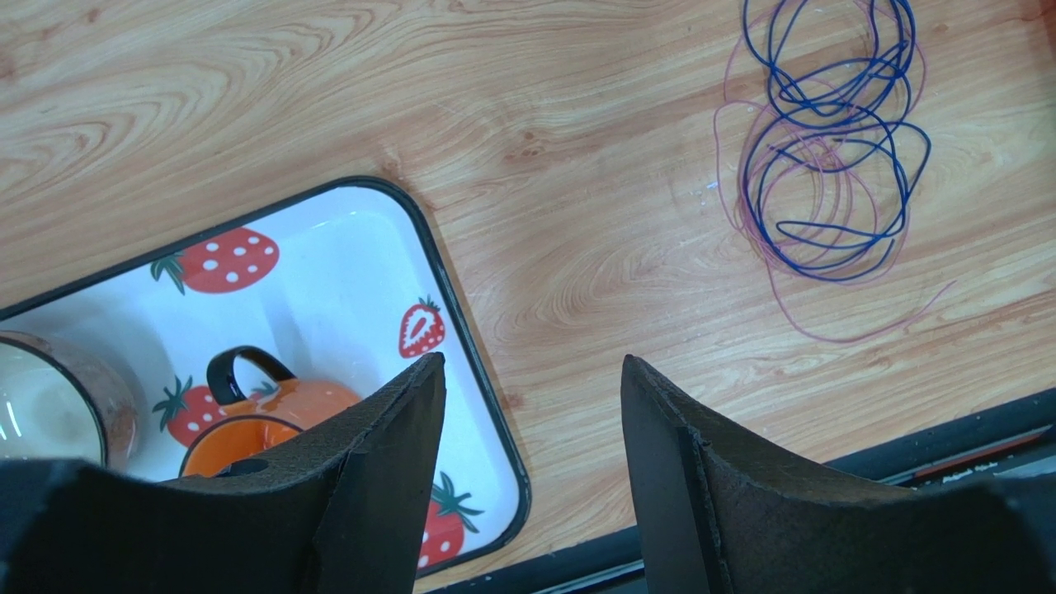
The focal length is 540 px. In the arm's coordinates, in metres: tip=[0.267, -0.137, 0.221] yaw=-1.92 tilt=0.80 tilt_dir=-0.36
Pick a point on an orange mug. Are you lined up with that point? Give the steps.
Orange mug: pixel (269, 419)
Where the gripper would land if lowered straight down: (531, 306)
Gap right in the image: about -0.135 m
Gap up in the image: about -0.052 m
Image right, in the arm's axes = (cos(yaw), sin(yaw)) = (cos(-1.92), sin(-1.92)) = (-0.342, -0.940)
Image up, in the arm's axes = (-sin(yaw), cos(yaw)) = (0.940, -0.342)
Move = gap right * image right + gap up * image up = -0.135 * (-0.342, -0.940) + (-0.052) * (0.940, -0.342) = (-0.003, 0.145) m
Goal = tip + move = (0.267, -0.137) + (-0.003, 0.145) = (0.264, 0.008) m
Length of the move = sqrt((-0.003)^2 + 0.145^2) = 0.145 m
Lined up (within 0.02 m)? 0.145 >= 0.02, so no
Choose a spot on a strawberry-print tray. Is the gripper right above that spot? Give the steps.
Strawberry-print tray: pixel (313, 281)
Where the gripper would land if lowered straight down: (531, 306)
Gap right in the image: about -0.145 m
Gap up in the image: about 0.014 m
Image right, in the arm's axes = (cos(yaw), sin(yaw)) = (cos(-1.92), sin(-1.92)) = (-0.342, -0.940)
Image up, in the arm's axes = (-sin(yaw), cos(yaw)) = (0.940, -0.342)
Move = gap right * image right + gap up * image up = -0.145 * (-0.342, -0.940) + 0.014 * (0.940, -0.342) = (0.063, 0.132) m
Goal = tip + move = (0.267, -0.137) + (0.063, 0.132) = (0.330, -0.005) m
Length of the move = sqrt(0.063^2 + 0.132^2) = 0.146 m
Lined up (within 0.02 m)? 0.146 >= 0.02, so no
